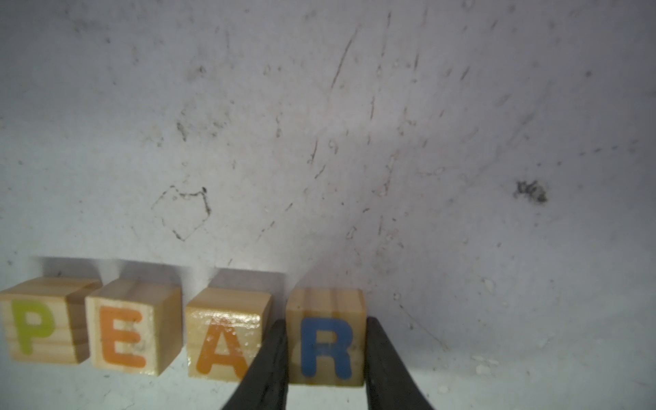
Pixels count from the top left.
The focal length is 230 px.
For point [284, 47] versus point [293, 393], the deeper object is point [293, 393].
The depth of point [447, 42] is 81 mm.
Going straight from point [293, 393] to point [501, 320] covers 95 mm.
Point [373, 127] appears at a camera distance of 87 mm.
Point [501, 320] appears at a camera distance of 94 mm.
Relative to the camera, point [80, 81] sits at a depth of 92 mm.
